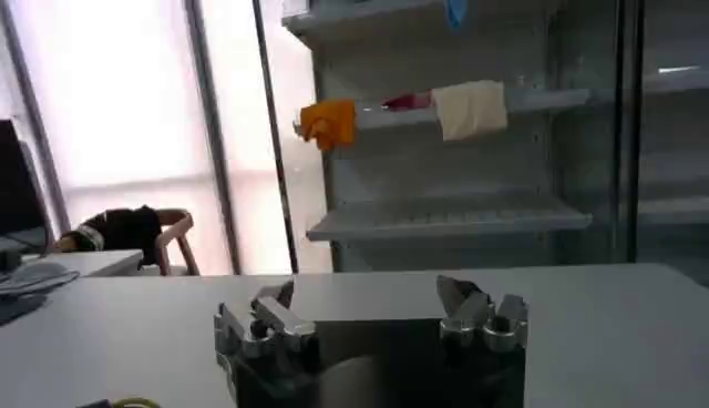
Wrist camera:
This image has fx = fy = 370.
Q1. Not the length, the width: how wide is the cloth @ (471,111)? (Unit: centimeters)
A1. Somewhere near 19.4 cm.

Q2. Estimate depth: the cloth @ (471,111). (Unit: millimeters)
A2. Close to 1080 mm.

